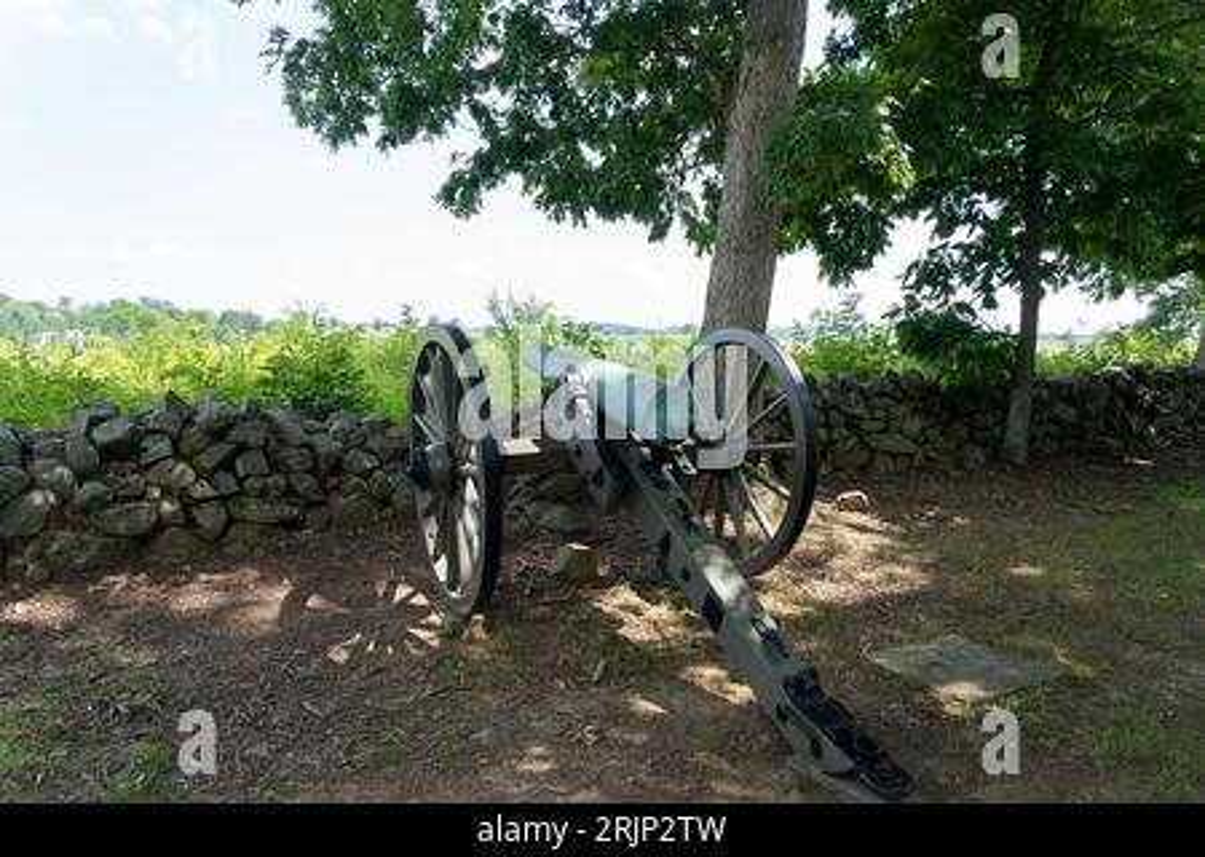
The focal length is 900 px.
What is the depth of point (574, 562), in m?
4.836
